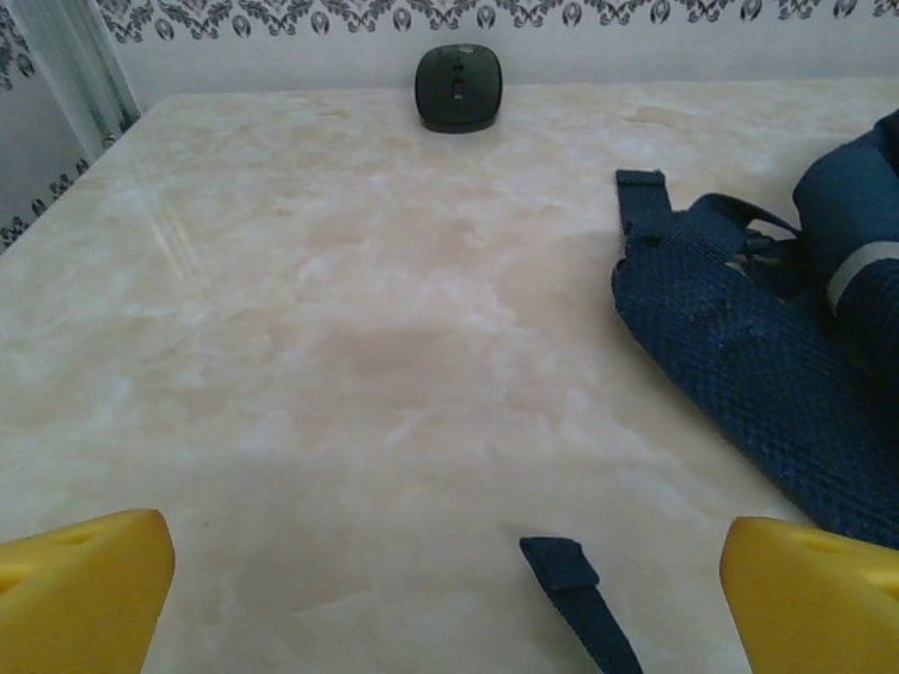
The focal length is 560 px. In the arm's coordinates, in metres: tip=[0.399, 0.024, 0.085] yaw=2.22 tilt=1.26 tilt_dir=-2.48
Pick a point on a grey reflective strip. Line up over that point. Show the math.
Grey reflective strip: at (875, 252)
Going straight down, the gripper lands at: (449, 672)
Offset right in the image: about 0.143 m
Offset up in the image: about 0.110 m
Image right, in the arm's axes = (cos(yaw), sin(yaw)) = (cos(2.22), sin(2.22)) = (-0.605, 0.797)
Image up, in the arm's axes = (-sin(yaw), cos(yaw)) = (-0.797, -0.605)
Move = offset right * image right + offset up * image up = 0.143 * (-0.605, 0.797) + 0.110 * (-0.797, -0.605) = (-0.174, 0.047) m
Goal = tip + move = (0.399, 0.024) + (-0.174, 0.047) = (0.225, 0.071) m
Distance to move = sqrt((-0.174)^2 + 0.047^2) = 0.180 m
Lined up already (within 0.02 m)? 0.180 >= 0.02, so no
